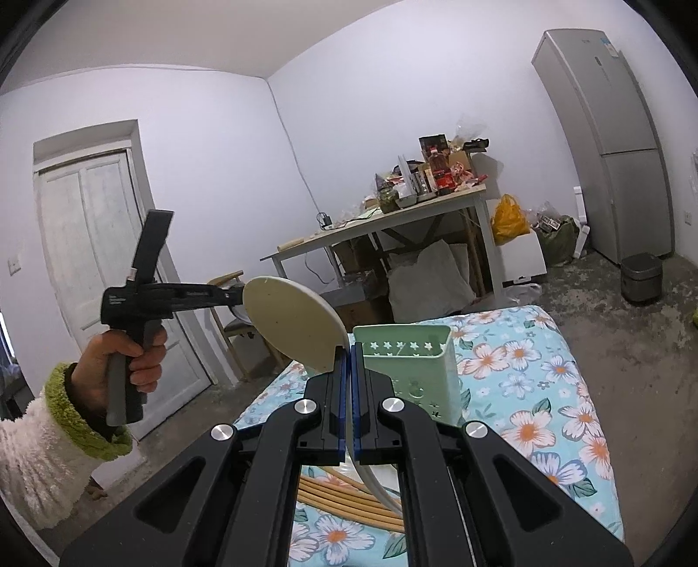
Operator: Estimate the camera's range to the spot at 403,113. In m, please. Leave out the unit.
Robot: 1.93
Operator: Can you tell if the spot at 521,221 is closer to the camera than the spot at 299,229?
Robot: yes
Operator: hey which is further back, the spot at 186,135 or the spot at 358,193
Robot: spot at 358,193
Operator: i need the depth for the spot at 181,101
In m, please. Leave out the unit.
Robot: 1.50
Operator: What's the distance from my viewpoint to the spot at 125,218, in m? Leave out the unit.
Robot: 1.37
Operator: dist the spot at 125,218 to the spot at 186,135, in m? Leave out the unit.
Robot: 0.78
